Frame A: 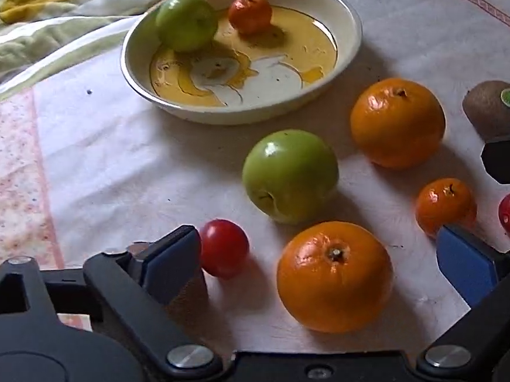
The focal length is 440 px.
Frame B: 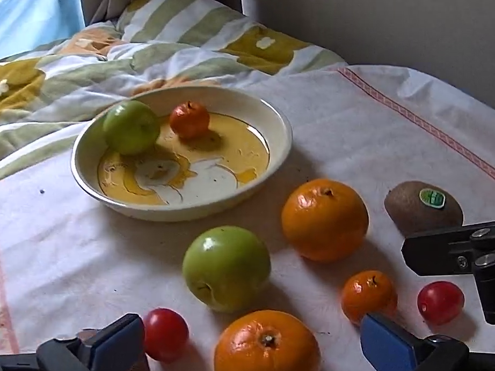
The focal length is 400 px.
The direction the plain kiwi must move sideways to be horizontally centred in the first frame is left.
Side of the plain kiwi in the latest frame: right.
